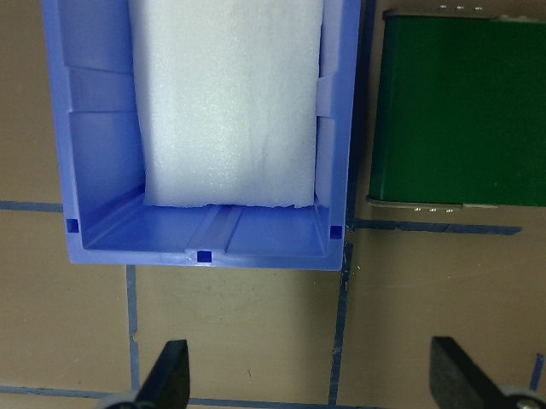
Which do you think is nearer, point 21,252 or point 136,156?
point 136,156

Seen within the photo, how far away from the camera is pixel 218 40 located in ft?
1.141

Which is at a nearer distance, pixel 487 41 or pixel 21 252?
pixel 487 41

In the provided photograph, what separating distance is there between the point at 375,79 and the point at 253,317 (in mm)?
287

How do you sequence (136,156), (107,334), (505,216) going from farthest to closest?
(107,334), (505,216), (136,156)

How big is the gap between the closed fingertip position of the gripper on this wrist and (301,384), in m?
0.352

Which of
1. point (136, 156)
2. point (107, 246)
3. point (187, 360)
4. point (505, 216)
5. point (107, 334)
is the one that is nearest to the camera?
point (187, 360)

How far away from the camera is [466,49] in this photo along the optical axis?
310 mm

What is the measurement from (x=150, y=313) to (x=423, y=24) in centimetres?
39.8

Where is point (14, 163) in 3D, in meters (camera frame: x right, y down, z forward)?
(-0.273, -0.045, 0.413)

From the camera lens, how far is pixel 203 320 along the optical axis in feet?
1.493

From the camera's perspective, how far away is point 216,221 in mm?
349

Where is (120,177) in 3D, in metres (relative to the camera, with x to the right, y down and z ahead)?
(-0.135, -0.025, 0.344)

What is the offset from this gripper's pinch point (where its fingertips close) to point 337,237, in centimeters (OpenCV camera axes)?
(3.2, -3.5, 12.2)

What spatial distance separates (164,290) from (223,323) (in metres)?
0.078

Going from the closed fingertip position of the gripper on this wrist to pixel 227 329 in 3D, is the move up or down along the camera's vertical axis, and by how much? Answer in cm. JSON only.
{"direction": "down", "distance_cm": 8.5}

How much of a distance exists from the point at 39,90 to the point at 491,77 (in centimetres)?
41.6

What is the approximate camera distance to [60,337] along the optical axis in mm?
464

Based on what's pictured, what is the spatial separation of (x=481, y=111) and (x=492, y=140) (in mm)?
26

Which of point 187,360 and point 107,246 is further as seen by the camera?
point 107,246

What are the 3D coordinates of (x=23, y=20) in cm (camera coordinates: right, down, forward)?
(-24.2, -17.8, 37.7)

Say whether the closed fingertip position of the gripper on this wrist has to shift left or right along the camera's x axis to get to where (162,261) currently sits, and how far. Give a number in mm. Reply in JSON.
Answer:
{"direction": "left", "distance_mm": 95}

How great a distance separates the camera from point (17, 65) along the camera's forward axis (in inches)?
15.27

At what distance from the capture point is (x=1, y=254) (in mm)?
439

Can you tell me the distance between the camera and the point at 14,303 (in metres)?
0.454

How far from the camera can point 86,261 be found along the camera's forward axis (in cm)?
28.9

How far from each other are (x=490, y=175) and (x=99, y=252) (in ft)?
1.048
